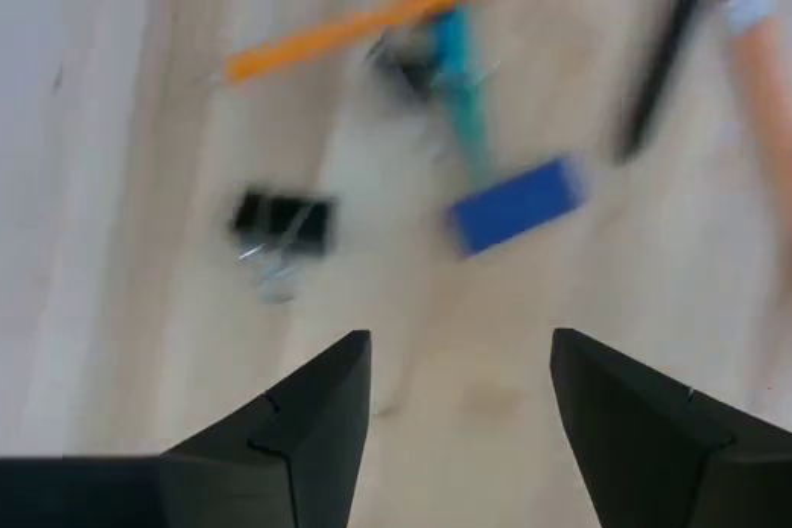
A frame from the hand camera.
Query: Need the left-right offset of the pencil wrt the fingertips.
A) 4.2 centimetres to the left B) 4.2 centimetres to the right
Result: A) 4.2 centimetres to the left
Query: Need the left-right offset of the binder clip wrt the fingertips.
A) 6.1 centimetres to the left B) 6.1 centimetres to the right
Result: A) 6.1 centimetres to the left
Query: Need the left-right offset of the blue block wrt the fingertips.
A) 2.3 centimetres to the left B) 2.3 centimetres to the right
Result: B) 2.3 centimetres to the right
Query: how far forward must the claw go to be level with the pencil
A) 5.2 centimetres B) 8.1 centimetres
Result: B) 8.1 centimetres
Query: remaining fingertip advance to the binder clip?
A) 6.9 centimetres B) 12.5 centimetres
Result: A) 6.9 centimetres
